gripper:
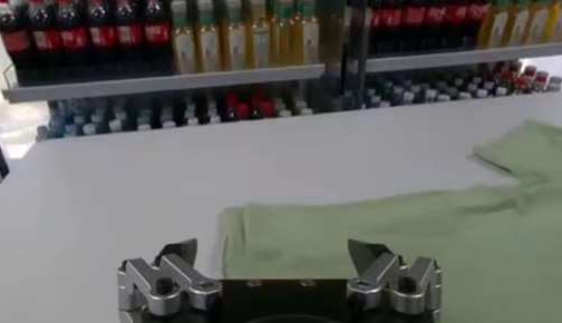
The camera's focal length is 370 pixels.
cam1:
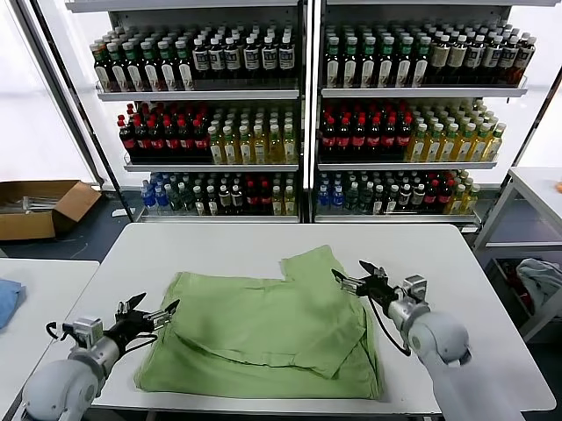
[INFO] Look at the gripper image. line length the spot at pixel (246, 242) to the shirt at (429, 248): 16.7 cm
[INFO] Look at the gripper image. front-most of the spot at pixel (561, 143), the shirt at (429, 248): the shirt at (429, 248)
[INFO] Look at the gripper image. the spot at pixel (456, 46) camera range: 120.6 cm
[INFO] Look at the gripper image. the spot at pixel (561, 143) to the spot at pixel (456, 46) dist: 79.3 cm
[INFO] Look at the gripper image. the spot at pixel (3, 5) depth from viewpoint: 84.1 cm
